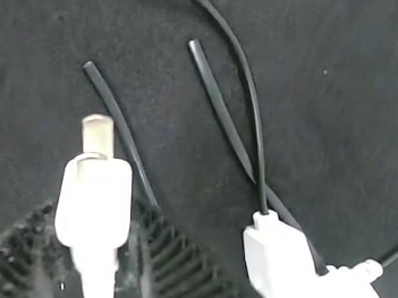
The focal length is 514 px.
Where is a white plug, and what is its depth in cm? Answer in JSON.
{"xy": [93, 202], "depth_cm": 12.0}
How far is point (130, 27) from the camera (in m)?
0.20
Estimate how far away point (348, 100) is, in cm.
23.7
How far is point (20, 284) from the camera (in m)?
0.10
